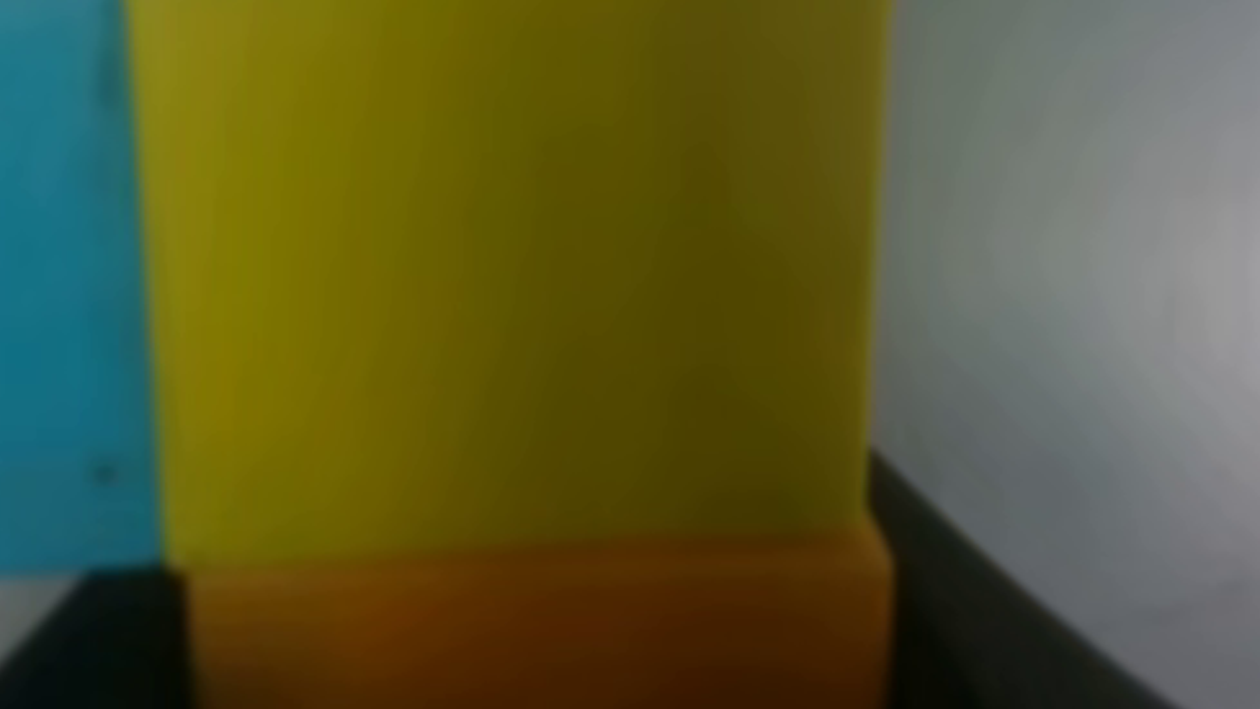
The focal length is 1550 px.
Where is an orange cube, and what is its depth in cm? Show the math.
Position in the image: (539, 640)
Opposite edges: (196, 692), (889, 632)
Size in the image = √((889 − 196)² + (692 − 632)²) = 696 px
True size ≈ 3.9 cm
Distance = focal length × true size ÷ size in the image = 1550 × 3.9 ÷ 696 = 8.7 cm
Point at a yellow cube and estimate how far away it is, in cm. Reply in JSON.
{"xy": [501, 189], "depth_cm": 8.3}
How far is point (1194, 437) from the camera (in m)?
0.137
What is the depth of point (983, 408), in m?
0.133
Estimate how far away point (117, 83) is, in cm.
8.4
